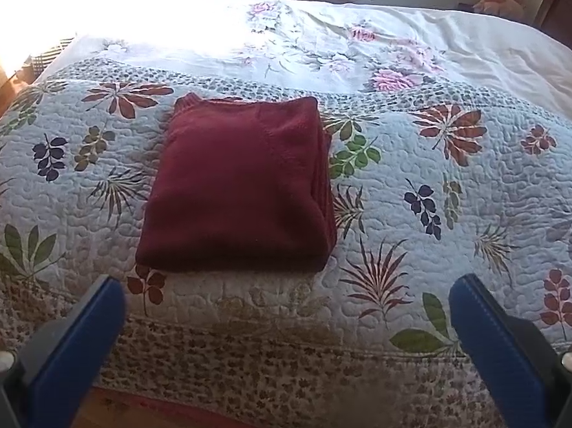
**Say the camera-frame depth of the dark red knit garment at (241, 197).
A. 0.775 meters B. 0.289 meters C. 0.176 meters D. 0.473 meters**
D.

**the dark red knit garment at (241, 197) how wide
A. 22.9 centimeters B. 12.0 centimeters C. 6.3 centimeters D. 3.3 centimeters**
A.

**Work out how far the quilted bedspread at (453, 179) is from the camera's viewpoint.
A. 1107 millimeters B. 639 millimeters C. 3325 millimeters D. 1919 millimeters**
B.

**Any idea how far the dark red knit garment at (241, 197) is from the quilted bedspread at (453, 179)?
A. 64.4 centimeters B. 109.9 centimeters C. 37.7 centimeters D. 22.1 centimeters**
C.

